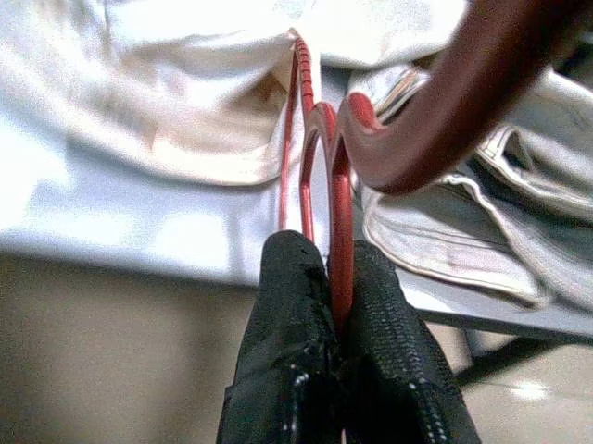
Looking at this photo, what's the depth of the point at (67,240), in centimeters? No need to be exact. 18 centimeters from the camera.
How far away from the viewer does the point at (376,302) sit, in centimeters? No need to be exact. Depth: 7 centimeters.
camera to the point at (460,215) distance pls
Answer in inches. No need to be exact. It's 8 inches away.
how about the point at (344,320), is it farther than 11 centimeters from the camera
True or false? false
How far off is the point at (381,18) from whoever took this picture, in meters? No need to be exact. That's 0.31 meters.
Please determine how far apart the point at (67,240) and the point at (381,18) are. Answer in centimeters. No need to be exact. 29 centimeters or so.
